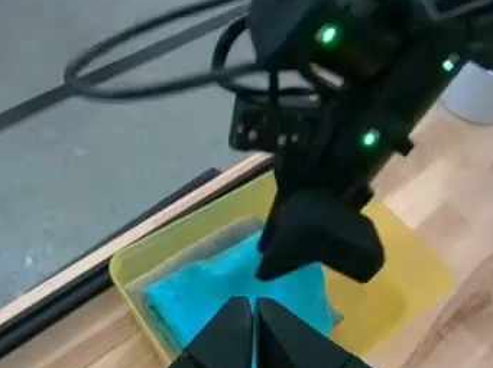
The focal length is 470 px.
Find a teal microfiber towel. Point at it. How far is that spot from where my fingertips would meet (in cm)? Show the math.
Where the fingertips would meet: at (252, 317), depth ≈ 11.0 cm
Teal microfiber towel: at (187, 296), depth ≈ 40.9 cm
Ahead = object depth - fingertip depth = 40.9 - 11.0 = 29.9 cm
Right of the fingertips ≈ -2.9 cm
Down from the fingertips ≈ 3.4 cm
Distance = √(ahead² + right² + down²) = √(29.9² + (-2.9)² + 3.4²) = 30.2 cm
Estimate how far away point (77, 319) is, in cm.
42.9
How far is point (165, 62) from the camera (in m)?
1.89
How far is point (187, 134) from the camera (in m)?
1.68
